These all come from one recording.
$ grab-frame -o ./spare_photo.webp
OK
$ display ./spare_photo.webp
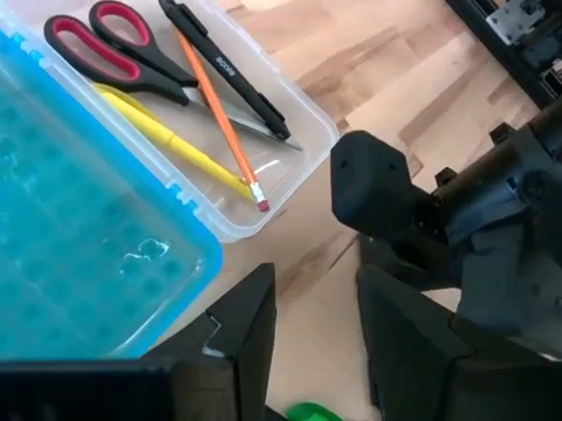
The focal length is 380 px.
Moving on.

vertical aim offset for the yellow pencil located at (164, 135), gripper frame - up 1.7 cm
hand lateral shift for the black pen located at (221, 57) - left 6.1 cm
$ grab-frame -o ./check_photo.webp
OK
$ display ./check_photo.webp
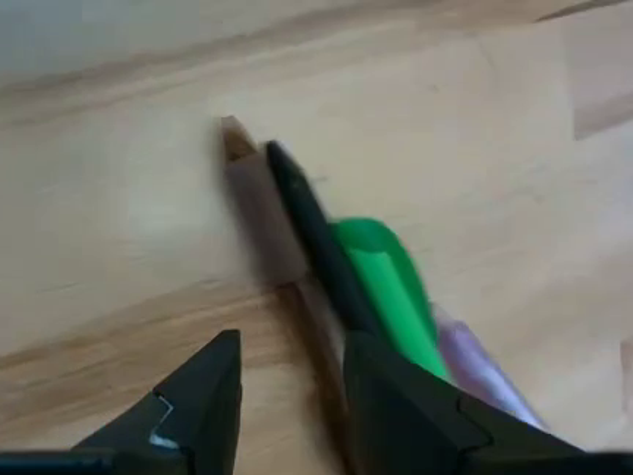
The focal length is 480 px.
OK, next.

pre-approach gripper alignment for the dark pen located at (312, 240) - right 0.8 cm, up 1.6 cm
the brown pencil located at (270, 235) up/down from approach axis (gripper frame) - up 1.6 cm
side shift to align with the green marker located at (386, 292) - right 3.1 cm
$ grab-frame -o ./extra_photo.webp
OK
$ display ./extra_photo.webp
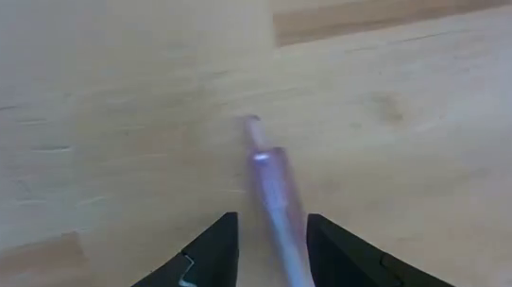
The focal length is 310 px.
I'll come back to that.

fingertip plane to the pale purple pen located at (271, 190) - 2.5 cm
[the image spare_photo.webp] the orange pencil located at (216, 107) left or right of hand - left
